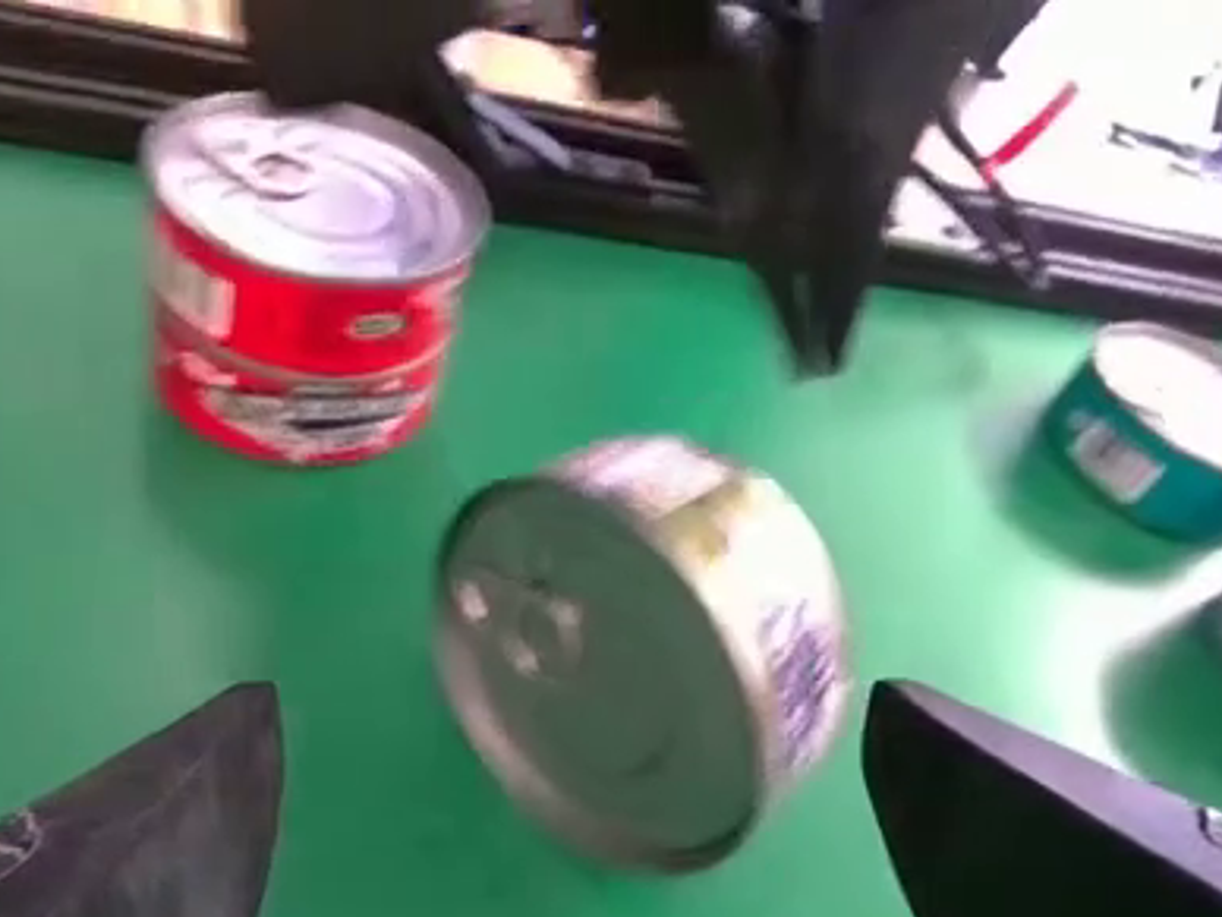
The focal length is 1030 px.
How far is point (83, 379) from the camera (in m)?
0.29
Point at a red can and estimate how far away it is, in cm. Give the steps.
Pixel: (307, 269)
Edge pixels: (154, 264), (460, 301)
Span in pixels = √((460 − 154)² + (301 − 264)²) = 308 px
Physical span ≈ 7.6 cm
Distance = focal length × physical span ÷ span in pixels = 1030 × 7.6 ÷ 308 = 25.4 cm
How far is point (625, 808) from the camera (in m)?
0.20
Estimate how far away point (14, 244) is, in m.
0.32
